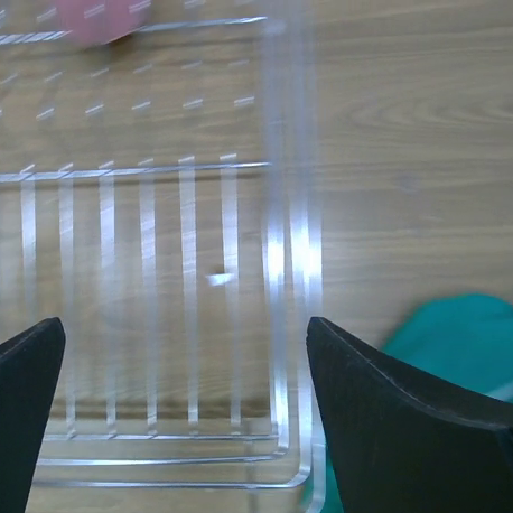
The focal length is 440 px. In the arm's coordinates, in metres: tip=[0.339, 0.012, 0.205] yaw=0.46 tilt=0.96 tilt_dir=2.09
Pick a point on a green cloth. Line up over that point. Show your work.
Green cloth: pixel (491, 347)
Going straight down, the gripper lands at: (215, 316)
Gap right in the image ≈ 0.186 m
Gap up in the image ≈ -0.022 m
Image right, in the arm's axes = (cos(yaw), sin(yaw)) = (cos(0.46), sin(0.46)) = (0.896, 0.444)
Image up, in the arm's axes = (-sin(yaw), cos(yaw)) = (-0.444, 0.896)
Move = gap right × image right + gap up × image up = 0.186 × (0.896, 0.444) + (-0.022) × (-0.444, 0.896) = (0.176, 0.063) m
Target = tip + move = (0.339, 0.012) + (0.176, 0.063) = (0.515, 0.075) m
Distance to move = √(0.176² + 0.063²) = 0.187 m
Lined up already (within 0.02 m)? 0.187 ≥ 0.02, so no
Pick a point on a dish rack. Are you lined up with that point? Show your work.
Dish rack: pixel (127, 182)
Going straight down, the gripper lands at: (215, 316)
Gap right in the image ≈ -0.068 m
Gap up in the image ≈ 0.106 m
Image right, in the arm's axes = (cos(yaw), sin(yaw)) = (cos(0.46), sin(0.46)) = (0.896, 0.444)
Image up, in the arm's axes = (-sin(yaw), cos(yaw)) = (-0.444, 0.896)
Move = gap right × image right + gap up × image up = -0.068 × (0.896, 0.444) + 0.106 × (-0.444, 0.896) = (-0.108, 0.065) m
Target = tip + move = (0.339, 0.012) + (-0.108, 0.065) = (0.231, 0.077) m
Distance to move = √((-0.108)² + 0.065²) = 0.126 m
Lined up (within 0.02 m)? 0.126 ≥ 0.02, so no
